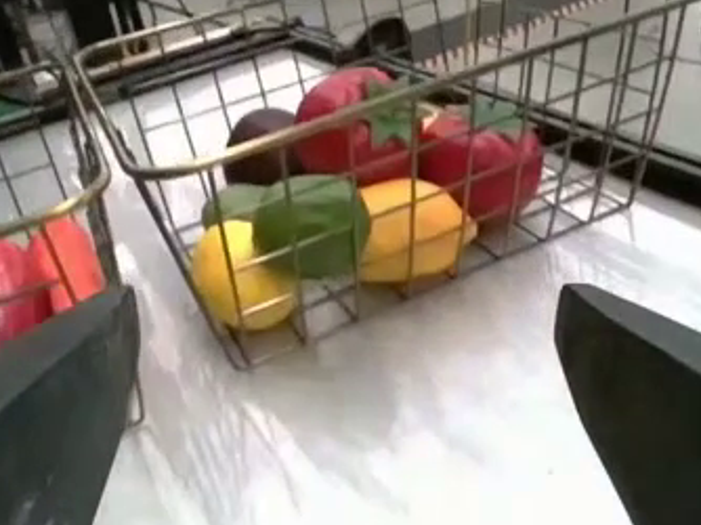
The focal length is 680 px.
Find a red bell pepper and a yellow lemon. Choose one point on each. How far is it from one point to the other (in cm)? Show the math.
Red bell pepper: pixel (502, 169), depth: about 35.2 cm
Yellow lemon: pixel (257, 301), depth: about 32.8 cm
Gap in the image plane: about 14.2 cm
Depth gap = 35.2 - 32.8 = 2.4 cm
Straight-line distance = sqrt(gap in the image plane^2 + depth gap^2) = sqrt(14.2^2 + 2.4^2) = 14.4 cm
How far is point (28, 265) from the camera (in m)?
0.346
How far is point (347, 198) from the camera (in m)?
0.318
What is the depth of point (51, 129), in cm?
72.3
